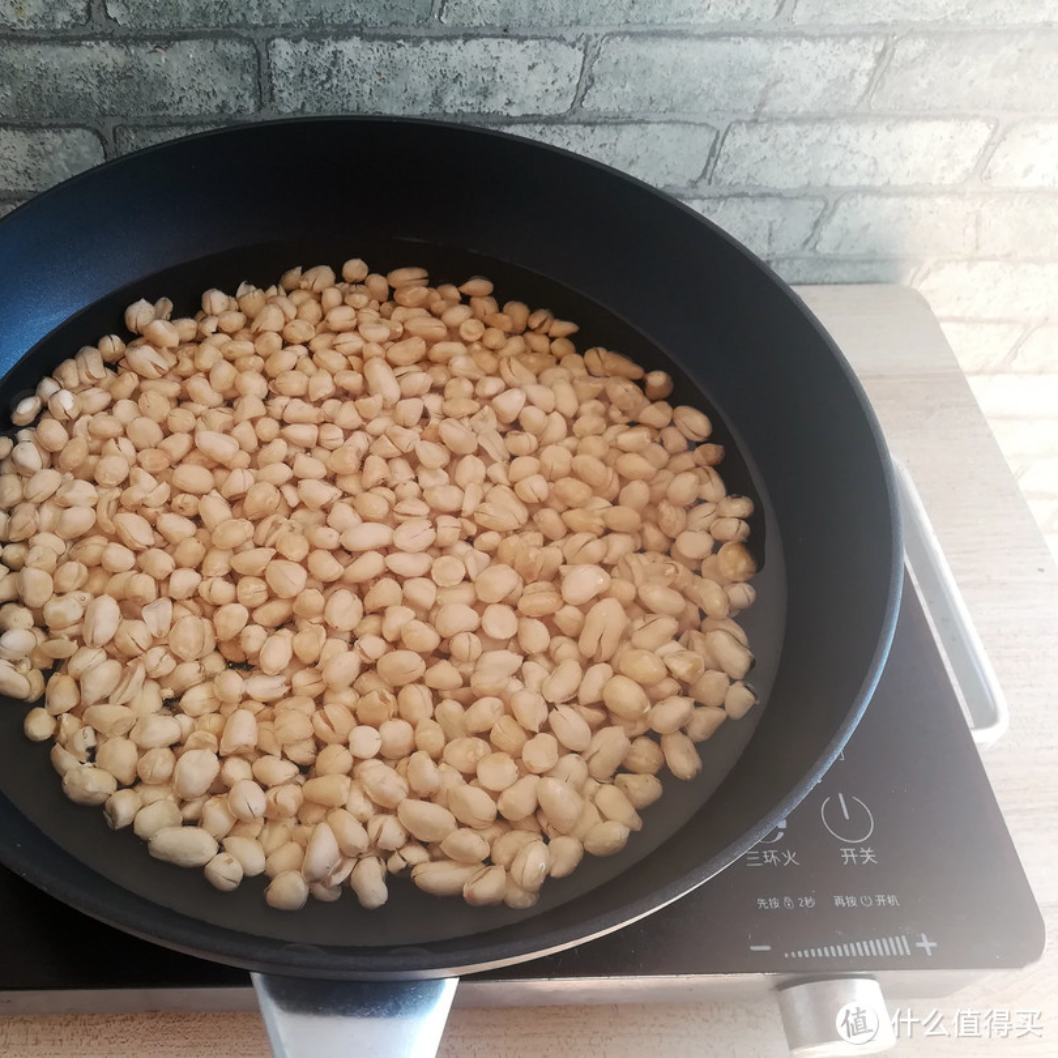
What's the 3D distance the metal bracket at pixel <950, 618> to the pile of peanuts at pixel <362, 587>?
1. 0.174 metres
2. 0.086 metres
1
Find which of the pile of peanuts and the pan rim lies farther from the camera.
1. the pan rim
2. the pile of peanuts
2
